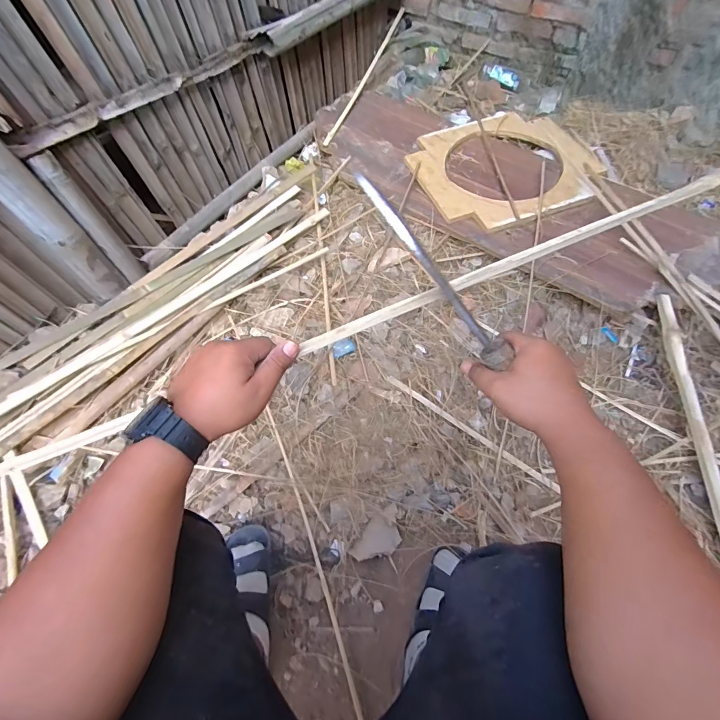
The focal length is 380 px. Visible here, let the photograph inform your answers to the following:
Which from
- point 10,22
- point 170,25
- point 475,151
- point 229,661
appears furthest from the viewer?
point 475,151

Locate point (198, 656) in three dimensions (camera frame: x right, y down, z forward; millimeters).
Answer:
(-141, 259, 332)

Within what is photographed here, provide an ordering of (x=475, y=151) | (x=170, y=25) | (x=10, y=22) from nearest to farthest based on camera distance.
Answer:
1. (x=10, y=22)
2. (x=170, y=25)
3. (x=475, y=151)

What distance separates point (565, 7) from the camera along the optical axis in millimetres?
1175

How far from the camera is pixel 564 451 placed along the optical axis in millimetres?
313

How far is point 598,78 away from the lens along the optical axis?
123.7 cm

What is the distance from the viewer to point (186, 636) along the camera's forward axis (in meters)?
0.333

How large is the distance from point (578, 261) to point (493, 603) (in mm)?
860

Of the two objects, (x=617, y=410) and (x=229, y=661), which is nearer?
(x=229, y=661)

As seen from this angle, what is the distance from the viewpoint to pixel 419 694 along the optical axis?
1.085 ft

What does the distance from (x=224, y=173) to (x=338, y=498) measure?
968mm

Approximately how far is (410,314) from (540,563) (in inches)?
28.87

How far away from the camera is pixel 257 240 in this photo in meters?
1.043

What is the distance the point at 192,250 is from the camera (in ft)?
3.352

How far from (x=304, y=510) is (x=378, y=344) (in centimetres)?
40.9

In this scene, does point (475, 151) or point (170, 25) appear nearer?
point (170, 25)

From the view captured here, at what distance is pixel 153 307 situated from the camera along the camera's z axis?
93.5 cm

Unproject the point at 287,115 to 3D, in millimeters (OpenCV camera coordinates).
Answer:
(-233, -791, 1227)

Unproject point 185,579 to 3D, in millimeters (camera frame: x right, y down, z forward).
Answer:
(-163, 205, 356)

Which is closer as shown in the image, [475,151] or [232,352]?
[232,352]

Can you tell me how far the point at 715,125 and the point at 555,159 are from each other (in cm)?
52.7

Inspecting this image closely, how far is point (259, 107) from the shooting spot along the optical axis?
44.18 inches

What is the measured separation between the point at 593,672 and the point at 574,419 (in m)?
0.169
